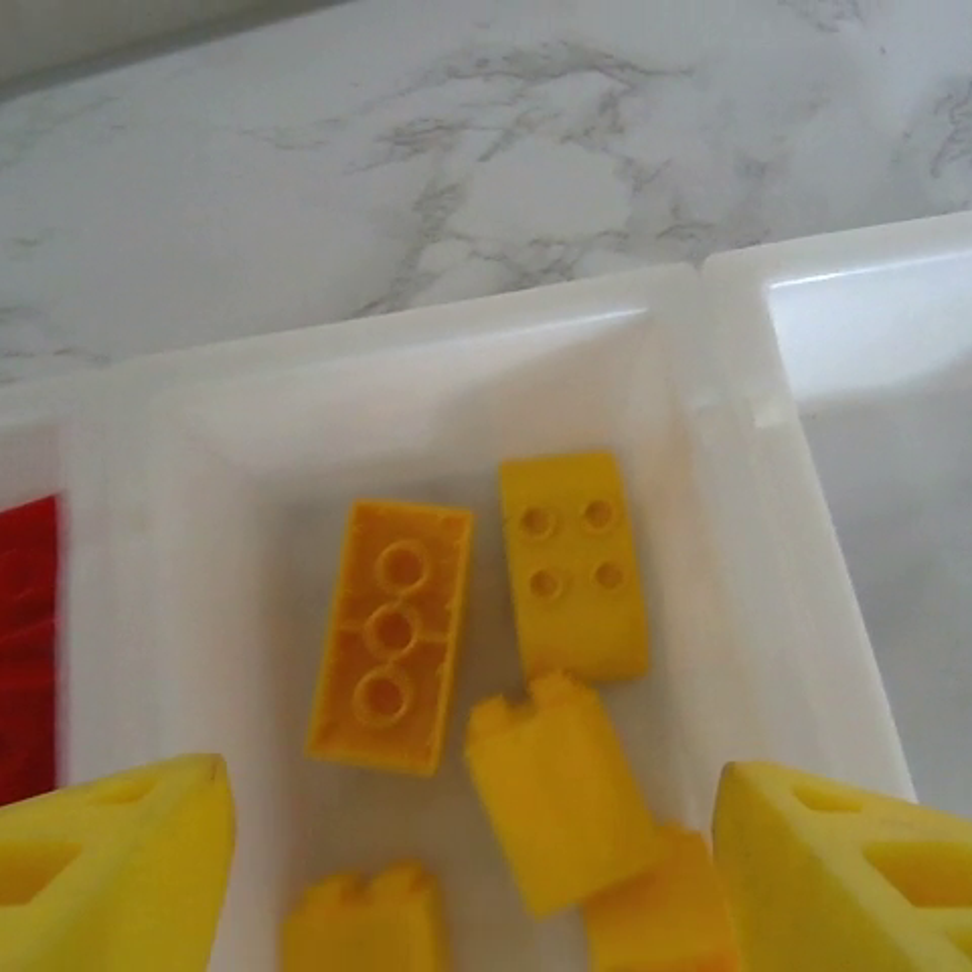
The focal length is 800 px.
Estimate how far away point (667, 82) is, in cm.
26.9
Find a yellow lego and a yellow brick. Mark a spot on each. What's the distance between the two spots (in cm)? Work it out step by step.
Yellow lego: at (385, 677), depth ≈ 19.3 cm
Yellow brick: at (572, 545), depth ≈ 19.8 cm
Gap in the image plane ≈ 5.5 cm
Depth gap = 19.8 − 19.3 = 0.5 cm
Distance = √(gap in the image plane² + depth gap²) = √(5.5² + 0.5²) = 5.5 cm
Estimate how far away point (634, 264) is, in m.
0.249
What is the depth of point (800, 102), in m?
0.263
